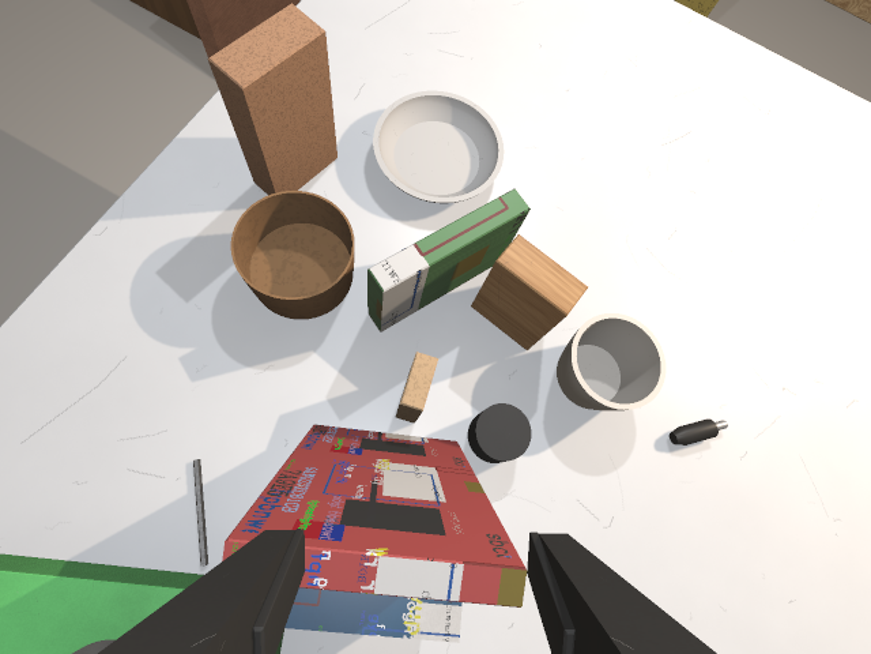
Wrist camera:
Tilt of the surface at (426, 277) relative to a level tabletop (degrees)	90 degrees
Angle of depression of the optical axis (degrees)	71 degrees
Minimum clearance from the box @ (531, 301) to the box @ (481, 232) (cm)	1 cm
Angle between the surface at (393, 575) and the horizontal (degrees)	18 degrees
